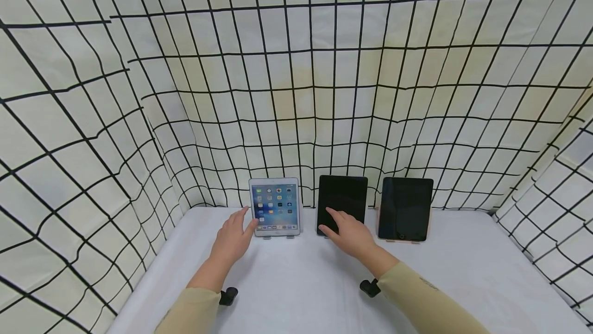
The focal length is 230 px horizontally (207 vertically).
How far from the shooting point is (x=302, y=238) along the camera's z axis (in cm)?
65.7

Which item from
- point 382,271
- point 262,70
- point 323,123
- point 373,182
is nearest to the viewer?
point 382,271

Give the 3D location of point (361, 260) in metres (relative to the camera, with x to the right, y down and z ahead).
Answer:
(0.116, 0.222, 0.479)

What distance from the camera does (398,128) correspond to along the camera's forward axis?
61.5 centimetres

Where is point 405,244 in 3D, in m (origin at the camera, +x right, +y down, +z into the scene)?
(0.281, 0.246, 0.640)

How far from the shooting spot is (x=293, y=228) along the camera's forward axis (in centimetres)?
65.5

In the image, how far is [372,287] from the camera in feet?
1.597

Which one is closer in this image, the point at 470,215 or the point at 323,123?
the point at 323,123

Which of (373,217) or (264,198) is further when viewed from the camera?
(373,217)

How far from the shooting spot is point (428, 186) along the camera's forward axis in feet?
2.008

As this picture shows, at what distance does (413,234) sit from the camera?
2.093 ft

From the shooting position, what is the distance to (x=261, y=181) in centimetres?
61.3

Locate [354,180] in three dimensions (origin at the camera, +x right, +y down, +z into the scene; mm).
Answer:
(130, 42, 617)

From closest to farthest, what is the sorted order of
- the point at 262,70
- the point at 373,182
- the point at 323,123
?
1. the point at 262,70
2. the point at 323,123
3. the point at 373,182

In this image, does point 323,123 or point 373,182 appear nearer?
point 323,123

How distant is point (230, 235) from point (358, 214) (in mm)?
339

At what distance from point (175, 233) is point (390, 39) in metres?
0.786

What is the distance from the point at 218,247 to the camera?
0.489 metres

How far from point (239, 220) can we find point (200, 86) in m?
0.368

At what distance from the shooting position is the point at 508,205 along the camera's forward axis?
0.668 metres

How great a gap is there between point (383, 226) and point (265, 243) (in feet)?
1.129

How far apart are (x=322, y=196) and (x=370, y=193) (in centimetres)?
18.3

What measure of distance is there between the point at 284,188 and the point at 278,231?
5.98 inches
